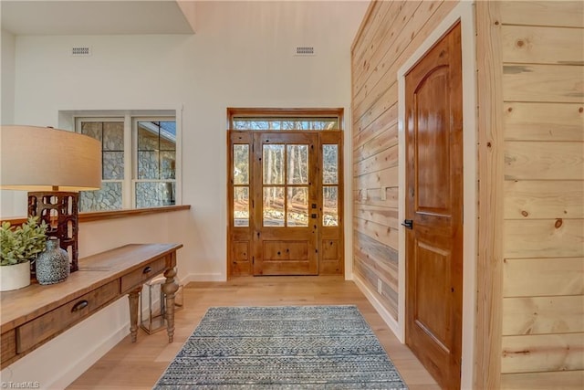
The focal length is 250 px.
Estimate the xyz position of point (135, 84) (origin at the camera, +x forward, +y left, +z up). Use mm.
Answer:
(3418, 2115, 1492)

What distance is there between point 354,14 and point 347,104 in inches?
47.7

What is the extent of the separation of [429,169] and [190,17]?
3.44 m

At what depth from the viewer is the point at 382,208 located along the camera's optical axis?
7.82 ft

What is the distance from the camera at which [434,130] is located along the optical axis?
5.12 feet

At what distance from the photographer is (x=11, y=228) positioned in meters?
1.15

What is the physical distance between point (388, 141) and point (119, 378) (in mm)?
2622

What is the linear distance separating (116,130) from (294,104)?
8.39 feet

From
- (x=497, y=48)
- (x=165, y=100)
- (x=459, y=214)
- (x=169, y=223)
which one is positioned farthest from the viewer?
(x=165, y=100)

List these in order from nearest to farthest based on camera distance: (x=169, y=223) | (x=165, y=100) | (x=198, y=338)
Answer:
(x=198, y=338) < (x=169, y=223) < (x=165, y=100)

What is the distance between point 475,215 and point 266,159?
8.92 feet

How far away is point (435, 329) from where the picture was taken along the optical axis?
1.57 metres

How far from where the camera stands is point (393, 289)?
2.15 metres

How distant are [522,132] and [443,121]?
428 mm

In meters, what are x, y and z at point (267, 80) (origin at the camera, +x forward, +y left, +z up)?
(3.46, 0.33, 1.56)

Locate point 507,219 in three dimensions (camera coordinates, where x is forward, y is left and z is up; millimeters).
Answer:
(1077, -919, -105)

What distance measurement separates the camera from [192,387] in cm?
151

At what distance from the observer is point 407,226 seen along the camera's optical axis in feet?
6.12

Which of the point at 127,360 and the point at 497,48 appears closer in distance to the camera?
the point at 497,48

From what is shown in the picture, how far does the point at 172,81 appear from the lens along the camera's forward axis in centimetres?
344

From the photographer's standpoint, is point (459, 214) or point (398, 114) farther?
point (398, 114)

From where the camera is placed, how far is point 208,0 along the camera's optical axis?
11.1 feet
